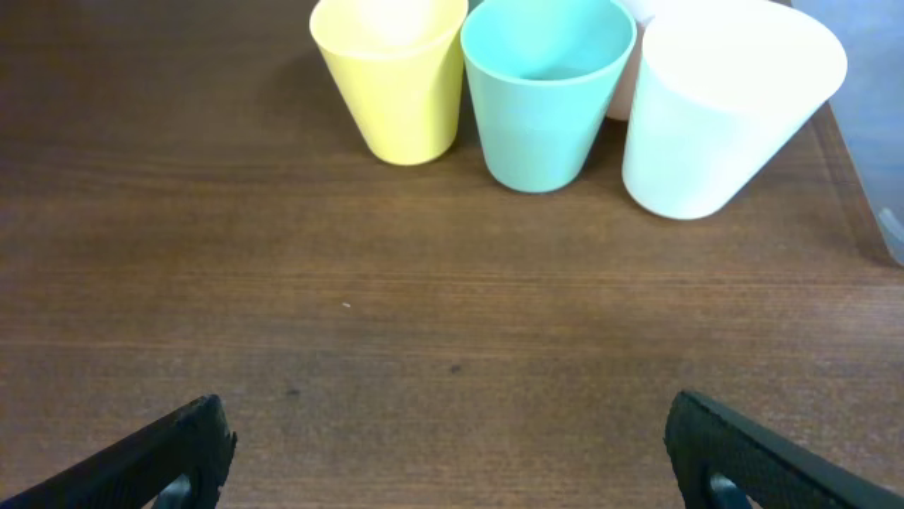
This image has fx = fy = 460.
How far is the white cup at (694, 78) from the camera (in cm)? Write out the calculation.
Actual size ~ 7.5 cm
Edges: (647, 33), (773, 155)
Size in pixels = sqrt((773 - 647)**2 + (155 - 33)**2) = 175 px
Depth = focal length * actual size / size in pixels = 460 * 7.5 / 175 = 19.7 cm
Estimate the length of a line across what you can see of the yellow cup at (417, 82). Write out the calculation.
Actual size ~ 6.4 cm
Edges: (336, 82), (461, 82)
Size in pixels = 461 - 336 = 125 px
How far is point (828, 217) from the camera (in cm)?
24.0
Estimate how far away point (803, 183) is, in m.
0.252
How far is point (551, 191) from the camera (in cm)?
26.3
